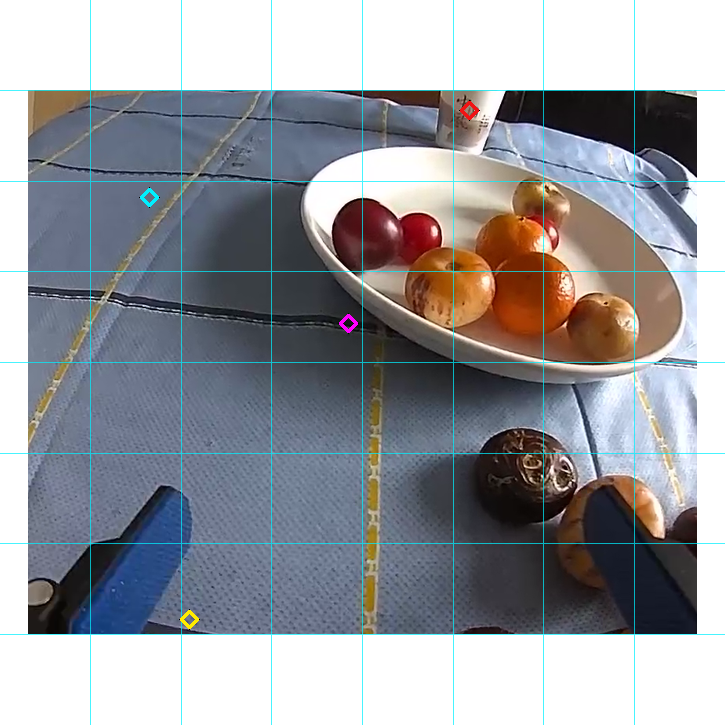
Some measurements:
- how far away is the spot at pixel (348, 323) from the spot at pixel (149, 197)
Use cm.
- 20.4 cm
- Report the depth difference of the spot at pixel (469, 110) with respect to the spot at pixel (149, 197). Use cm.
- 10.3 cm
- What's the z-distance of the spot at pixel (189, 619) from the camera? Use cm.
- 14.3 cm
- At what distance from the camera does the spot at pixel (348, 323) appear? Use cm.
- 25.7 cm
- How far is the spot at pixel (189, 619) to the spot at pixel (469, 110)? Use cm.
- 48.2 cm
